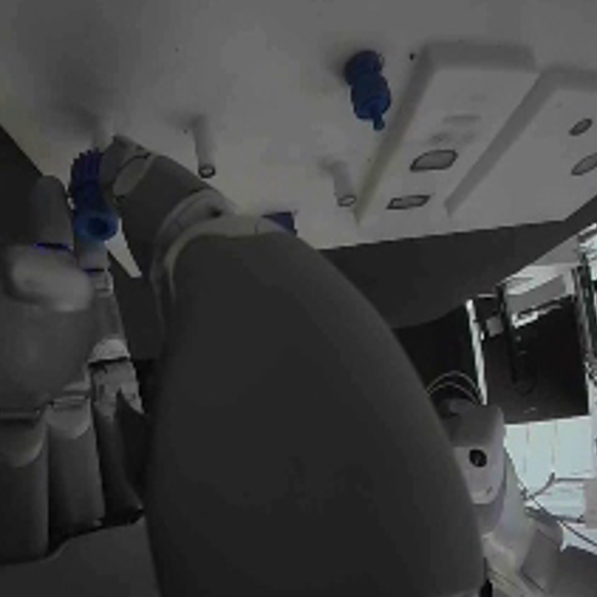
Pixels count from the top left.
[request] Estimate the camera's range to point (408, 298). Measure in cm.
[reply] about 50.2 cm
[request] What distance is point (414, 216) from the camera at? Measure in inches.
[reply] about 9.9 in
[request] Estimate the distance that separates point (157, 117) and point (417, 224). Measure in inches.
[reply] about 7.7 in
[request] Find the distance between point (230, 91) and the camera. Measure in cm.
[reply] about 12.9 cm
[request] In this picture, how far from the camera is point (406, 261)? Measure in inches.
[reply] about 14.2 in
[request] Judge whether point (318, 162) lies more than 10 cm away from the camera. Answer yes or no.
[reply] yes
